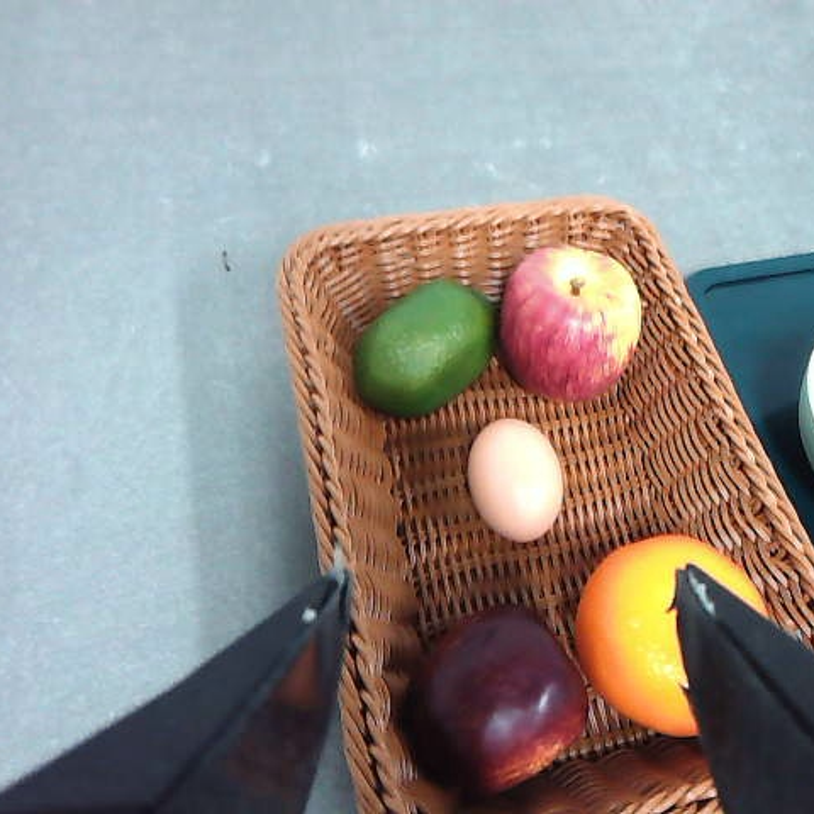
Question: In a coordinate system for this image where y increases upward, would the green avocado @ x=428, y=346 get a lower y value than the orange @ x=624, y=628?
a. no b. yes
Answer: a

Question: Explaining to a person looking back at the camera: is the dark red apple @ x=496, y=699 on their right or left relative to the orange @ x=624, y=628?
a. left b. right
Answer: b

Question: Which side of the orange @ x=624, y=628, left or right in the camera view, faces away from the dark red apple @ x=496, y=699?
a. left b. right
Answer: b

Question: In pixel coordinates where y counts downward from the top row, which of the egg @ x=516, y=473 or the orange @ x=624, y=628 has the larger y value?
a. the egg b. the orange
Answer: b

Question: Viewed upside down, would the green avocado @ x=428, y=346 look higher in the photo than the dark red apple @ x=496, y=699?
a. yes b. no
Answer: b

